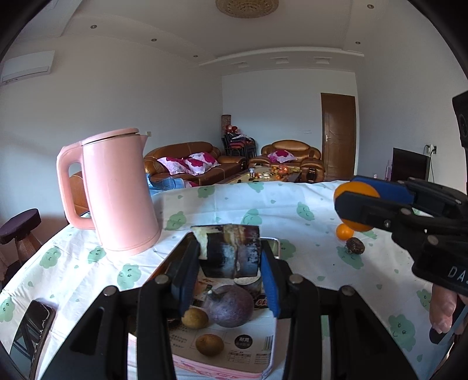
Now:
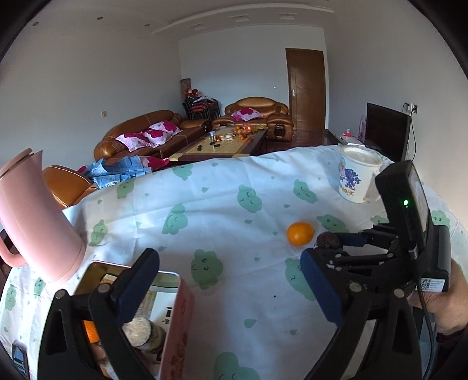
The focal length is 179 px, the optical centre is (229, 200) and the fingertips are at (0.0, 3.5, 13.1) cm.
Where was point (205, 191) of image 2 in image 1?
[273, 202]
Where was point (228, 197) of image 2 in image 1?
[290, 209]
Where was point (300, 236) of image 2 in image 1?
[345, 232]
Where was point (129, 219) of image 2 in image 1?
[209, 214]
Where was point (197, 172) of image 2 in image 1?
[267, 188]
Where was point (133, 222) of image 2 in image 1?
[213, 217]
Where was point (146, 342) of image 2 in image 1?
[254, 282]
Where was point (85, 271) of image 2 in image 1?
[181, 239]
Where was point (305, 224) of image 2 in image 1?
[348, 226]
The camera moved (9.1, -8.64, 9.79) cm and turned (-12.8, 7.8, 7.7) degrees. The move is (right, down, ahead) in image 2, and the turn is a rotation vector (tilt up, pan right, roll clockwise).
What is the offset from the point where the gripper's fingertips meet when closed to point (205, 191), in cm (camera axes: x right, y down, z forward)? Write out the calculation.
In image 1: (273, 202)
Lens distortion: small
With the camera's turn undone = (273, 202) rotated by (12.8, -7.8, -7.7) degrees = (246, 158)
Parallax in x = 246 − 205 = 41 px
Pixels from centre = 246 − 229 = 17 px
Depth = (focal length × move right − pixels from centre × move ahead) / parallax = (179 × 9.1 − 17 × 9.79) / 41 = (1628.9 − 166.43) / 41 = 1462.47 / 41 = 35.7 cm
Right of the camera = (x − centre x) × depth / focal length = (205 − 229) × 35.7 / 179 = -4.8 cm
Down from the camera = (y − centre y) × depth / focal length = (191 − 200) × 35.7 / 179 = -1.8 cm
Offset = (right, down, depth) − fingertips = (-4.8, -1.8, 35.7) − (0.0, 3.5, 13.1) = (-4.8, -5.3, 22.6) cm
Would closing now pinch that exact spot? no
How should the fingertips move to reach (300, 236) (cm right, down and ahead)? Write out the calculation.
In image 1: (345, 232)
Lens distortion: large, but it mostly cancels out here
With the camera's turn undone = (345, 232) rotated by (12.8, -7.8, -7.7) degrees = (313, 178)
Parallax in y = 178 − 236 = -58 px
Pixels from centre = 178 − 200 = -22 px
Depth = (focal length × move down − pixels from centre × move ahead) / parallax = (179 × (-8.64) − (-22) × 9.79) / (-58) = (-1546.56 − (-215.38)) / (-58) = -1331.18 / (-58) = 23.0 cm
Right of the camera ≈ 9.9 cm
Down from the camera ≈ 5.0 cm
Offset = (right, down, depth) − fingertips = (9.9, 5.0, 23.0) − (0.0, 3.5, 13.1) = (9.9, 1.5, 9.9) cm
Would closing now pinch that exact spot? no
